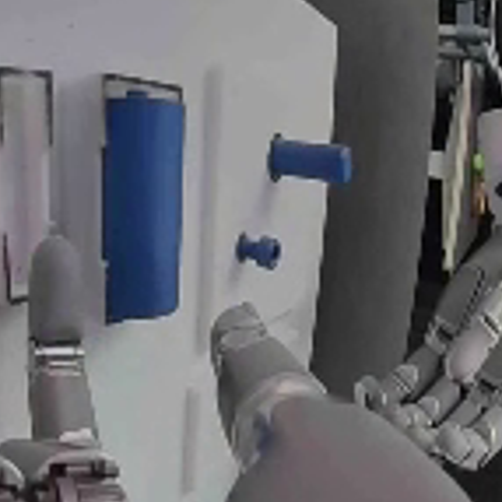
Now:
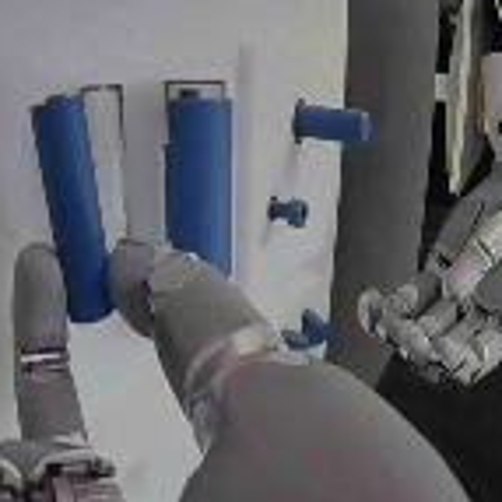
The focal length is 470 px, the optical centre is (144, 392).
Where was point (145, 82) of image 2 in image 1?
[83, 76]
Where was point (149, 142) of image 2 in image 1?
[84, 144]
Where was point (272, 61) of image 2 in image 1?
[246, 88]
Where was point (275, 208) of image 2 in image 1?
[245, 247]
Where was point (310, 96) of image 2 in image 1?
[289, 131]
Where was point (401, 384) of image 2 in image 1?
hidden
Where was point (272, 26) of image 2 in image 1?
[248, 52]
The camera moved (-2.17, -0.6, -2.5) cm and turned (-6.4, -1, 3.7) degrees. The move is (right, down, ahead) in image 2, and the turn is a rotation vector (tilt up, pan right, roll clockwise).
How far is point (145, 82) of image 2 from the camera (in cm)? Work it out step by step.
In image 1: (83, 76)
Lens distortion: too large to triangulate
Depth ≈ 16.4 cm
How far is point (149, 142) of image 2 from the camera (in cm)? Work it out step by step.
In image 1: (84, 144)
Lens distortion: too large to triangulate
Depth ≈ 17.2 cm
